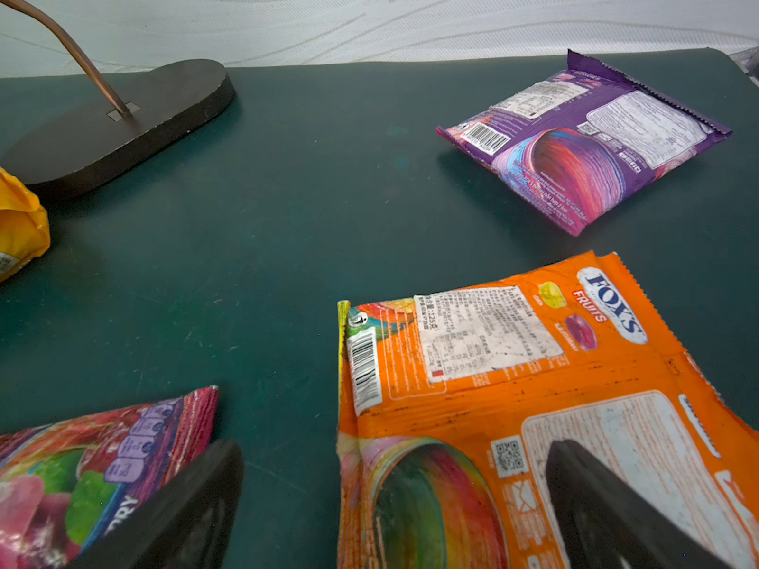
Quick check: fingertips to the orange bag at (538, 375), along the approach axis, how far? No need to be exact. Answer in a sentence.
The approach depth from the fingertips to the orange bag at (538, 375) is about 0.05 metres.

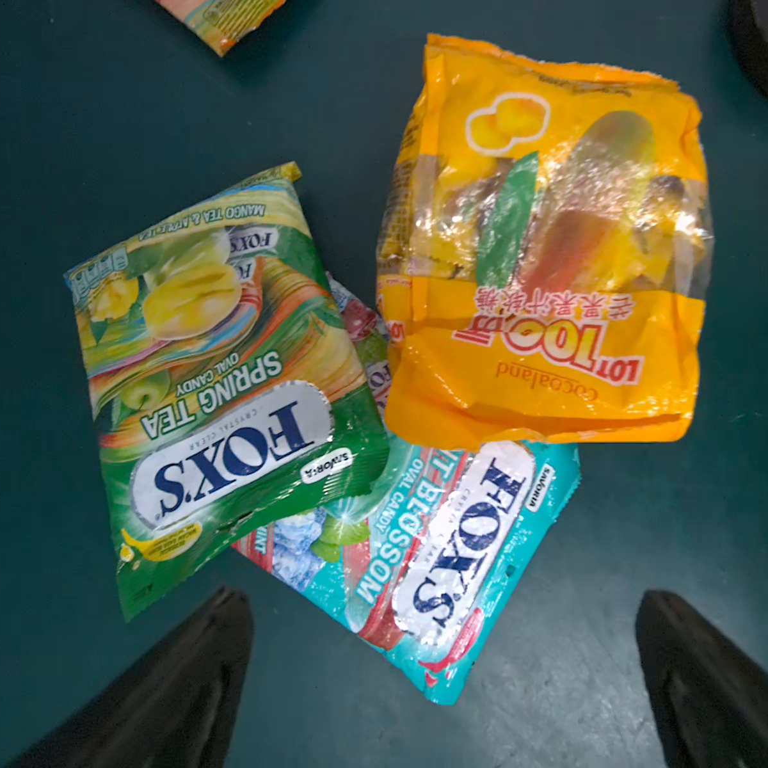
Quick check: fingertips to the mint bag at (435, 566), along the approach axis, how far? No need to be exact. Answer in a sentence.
The approach depth from the fingertips to the mint bag at (435, 566) is about 0.08 metres.

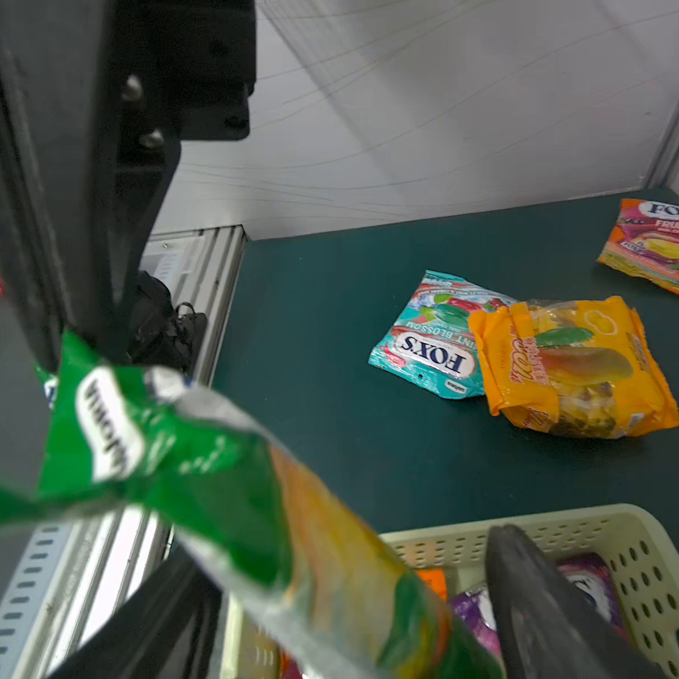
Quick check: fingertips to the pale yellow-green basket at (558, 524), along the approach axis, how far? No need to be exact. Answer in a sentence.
The approach depth from the fingertips to the pale yellow-green basket at (558, 524) is about 0.13 metres.

